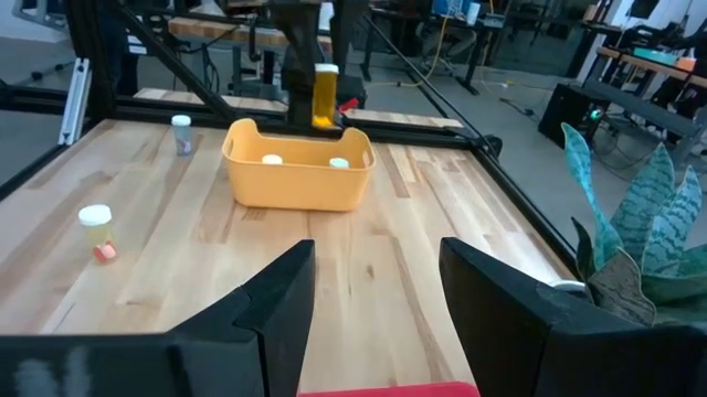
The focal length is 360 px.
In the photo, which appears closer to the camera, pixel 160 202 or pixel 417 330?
pixel 417 330

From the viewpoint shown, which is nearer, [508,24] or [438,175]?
[438,175]

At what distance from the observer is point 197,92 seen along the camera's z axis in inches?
26.00

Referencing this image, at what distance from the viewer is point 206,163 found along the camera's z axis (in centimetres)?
57.3

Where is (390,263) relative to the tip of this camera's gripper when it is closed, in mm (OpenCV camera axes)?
(36, 63, 330)

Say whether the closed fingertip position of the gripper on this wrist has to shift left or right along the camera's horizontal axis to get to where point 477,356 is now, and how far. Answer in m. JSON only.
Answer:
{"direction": "right", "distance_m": 0.019}

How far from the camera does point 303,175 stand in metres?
0.46

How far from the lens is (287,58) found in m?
0.64

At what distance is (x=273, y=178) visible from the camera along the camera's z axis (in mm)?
455

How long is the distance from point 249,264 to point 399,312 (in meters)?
0.17

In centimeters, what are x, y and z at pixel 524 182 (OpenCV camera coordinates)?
(121.8, -9.6, 254.9)

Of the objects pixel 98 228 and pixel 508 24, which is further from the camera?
pixel 508 24

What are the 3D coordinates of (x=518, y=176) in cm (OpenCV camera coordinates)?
(120.4, -13.8, 260.5)

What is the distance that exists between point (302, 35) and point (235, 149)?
0.778ft

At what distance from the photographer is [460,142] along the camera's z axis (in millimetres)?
760

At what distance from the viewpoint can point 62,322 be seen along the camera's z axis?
313mm

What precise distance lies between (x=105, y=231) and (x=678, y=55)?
4.10 meters

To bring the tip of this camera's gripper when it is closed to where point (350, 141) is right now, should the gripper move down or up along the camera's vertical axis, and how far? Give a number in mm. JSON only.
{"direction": "up", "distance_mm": 105}

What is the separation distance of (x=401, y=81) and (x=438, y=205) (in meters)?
3.87

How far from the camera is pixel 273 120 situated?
0.71 meters

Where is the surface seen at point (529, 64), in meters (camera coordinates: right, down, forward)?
(2.270, -1.684, 4.587)

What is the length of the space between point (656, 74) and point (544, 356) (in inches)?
167.40

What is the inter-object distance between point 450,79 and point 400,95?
1396mm

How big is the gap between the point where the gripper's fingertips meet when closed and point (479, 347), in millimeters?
36

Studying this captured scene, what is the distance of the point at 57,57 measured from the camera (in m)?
3.29

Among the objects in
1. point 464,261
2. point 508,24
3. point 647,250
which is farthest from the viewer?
point 508,24

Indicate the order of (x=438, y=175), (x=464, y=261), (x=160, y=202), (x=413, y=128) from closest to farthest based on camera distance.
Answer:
(x=464, y=261)
(x=160, y=202)
(x=438, y=175)
(x=413, y=128)
